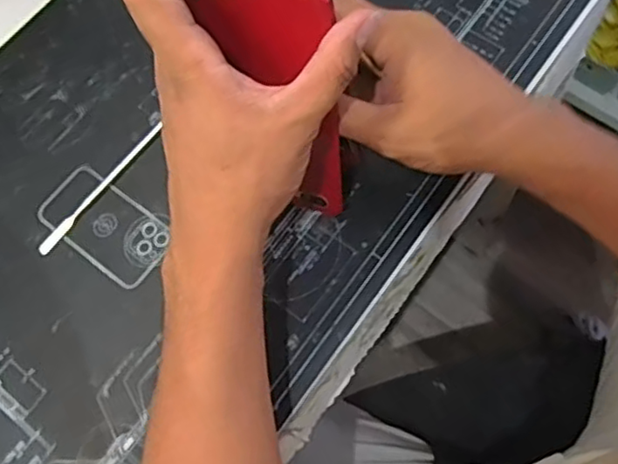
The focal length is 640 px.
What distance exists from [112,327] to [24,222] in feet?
0.324

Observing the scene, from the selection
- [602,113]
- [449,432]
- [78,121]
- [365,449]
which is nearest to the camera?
[78,121]

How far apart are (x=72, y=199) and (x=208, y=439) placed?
212mm

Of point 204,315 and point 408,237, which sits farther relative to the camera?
point 408,237

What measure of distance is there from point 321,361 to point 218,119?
0.558ft

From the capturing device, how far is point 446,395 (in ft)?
2.156

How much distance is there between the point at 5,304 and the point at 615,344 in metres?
0.537

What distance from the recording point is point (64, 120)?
0.460 m

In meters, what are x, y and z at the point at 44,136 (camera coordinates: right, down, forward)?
(-0.185, -0.068, 0.458)

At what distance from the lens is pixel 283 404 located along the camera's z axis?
38.4 cm

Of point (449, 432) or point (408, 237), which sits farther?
point (449, 432)

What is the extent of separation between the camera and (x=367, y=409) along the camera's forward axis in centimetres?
64.7

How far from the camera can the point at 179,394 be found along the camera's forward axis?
12.20 inches

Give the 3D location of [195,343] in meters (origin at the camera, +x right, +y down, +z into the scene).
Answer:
(-0.053, 0.052, 0.311)

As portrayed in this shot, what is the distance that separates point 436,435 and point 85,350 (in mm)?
370

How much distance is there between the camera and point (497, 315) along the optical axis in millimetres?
1171

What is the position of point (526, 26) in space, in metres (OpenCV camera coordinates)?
(0.157, -0.148, 0.444)

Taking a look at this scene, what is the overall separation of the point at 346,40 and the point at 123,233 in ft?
0.695

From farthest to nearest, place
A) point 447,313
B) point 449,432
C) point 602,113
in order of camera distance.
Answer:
point 447,313 > point 602,113 > point 449,432

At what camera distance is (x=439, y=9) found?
460 millimetres

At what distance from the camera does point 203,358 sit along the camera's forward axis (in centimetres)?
30.9

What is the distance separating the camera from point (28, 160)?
17.90 inches

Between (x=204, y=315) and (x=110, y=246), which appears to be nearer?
(x=204, y=315)
